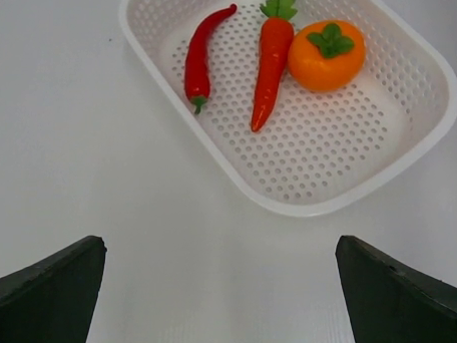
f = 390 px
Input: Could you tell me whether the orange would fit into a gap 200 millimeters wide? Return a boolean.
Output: true
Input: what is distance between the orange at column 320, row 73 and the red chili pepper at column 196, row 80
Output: 140 millimeters
